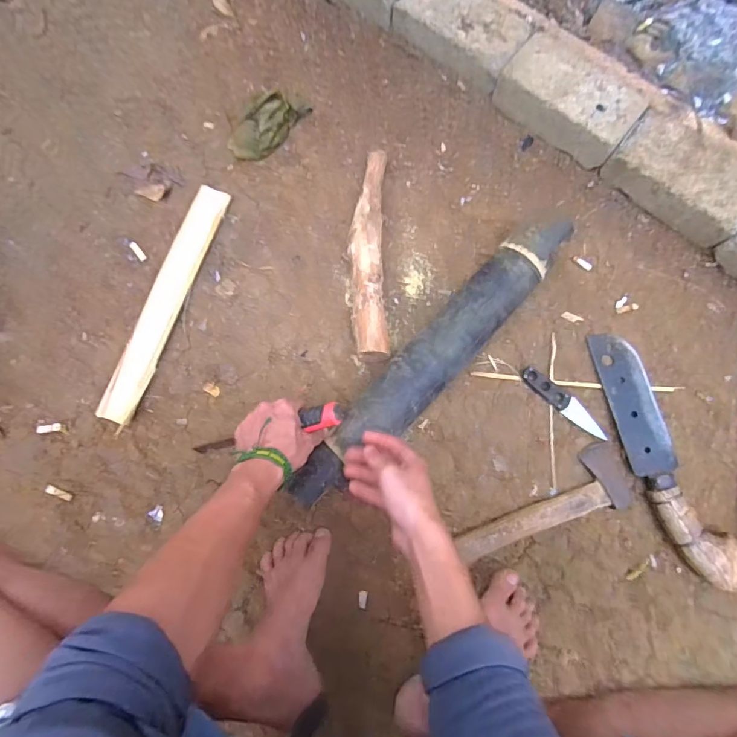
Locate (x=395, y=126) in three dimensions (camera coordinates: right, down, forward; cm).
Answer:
(4.7, -41.3, 79.1)

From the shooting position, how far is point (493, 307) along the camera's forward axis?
2.087 ft

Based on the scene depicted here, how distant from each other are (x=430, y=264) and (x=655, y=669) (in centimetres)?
64.5

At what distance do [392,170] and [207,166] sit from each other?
1.021ft

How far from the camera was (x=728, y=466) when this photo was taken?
66.7cm

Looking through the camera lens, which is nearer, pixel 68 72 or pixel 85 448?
pixel 85 448

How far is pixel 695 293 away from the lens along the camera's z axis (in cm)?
72.1

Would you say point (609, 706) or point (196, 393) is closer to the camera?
point (609, 706)

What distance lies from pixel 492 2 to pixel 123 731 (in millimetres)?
985

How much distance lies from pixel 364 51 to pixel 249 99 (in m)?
0.218

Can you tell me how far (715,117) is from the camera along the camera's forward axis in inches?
28.11

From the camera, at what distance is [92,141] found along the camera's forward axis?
780 mm

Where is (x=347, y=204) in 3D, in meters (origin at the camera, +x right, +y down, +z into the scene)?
(-0.036, -0.272, 0.769)

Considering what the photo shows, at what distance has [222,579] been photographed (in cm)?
37.8

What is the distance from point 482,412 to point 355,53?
0.653m

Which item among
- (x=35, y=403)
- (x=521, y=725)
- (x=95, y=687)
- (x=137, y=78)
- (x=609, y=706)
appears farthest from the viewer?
(x=137, y=78)

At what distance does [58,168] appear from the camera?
0.777m

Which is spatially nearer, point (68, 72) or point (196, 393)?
point (196, 393)

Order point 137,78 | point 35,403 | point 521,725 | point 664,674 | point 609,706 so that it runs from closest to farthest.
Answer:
point 521,725 → point 609,706 → point 664,674 → point 35,403 → point 137,78

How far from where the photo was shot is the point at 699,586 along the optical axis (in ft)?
2.094

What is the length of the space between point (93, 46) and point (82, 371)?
589 millimetres

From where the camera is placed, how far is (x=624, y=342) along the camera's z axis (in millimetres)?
706

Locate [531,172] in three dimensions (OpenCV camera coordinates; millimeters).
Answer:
(268, -322, 760)
